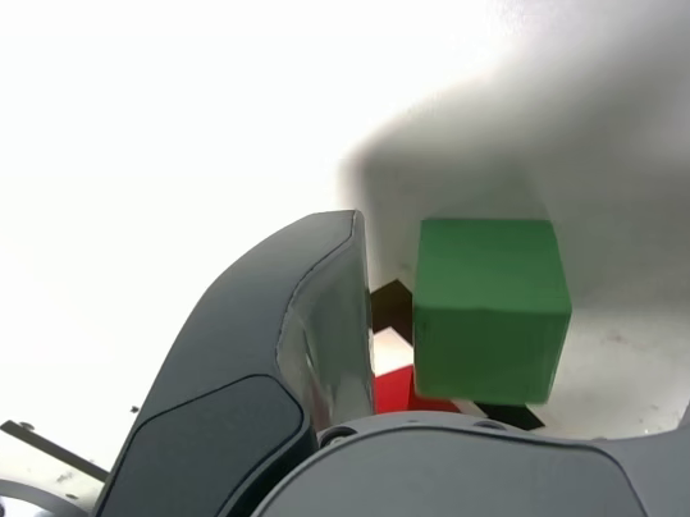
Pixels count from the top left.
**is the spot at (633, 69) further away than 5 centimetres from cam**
yes

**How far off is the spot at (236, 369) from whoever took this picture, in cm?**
It's roughly 7.7 centimetres from the lens.

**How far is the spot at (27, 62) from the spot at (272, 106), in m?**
Around 0.074 metres, point to point.

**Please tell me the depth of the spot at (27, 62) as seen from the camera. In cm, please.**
Estimated at 14.8 centimetres.

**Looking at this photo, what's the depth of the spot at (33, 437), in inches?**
I'd say 12.4 inches.

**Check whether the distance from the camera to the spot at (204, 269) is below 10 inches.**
yes

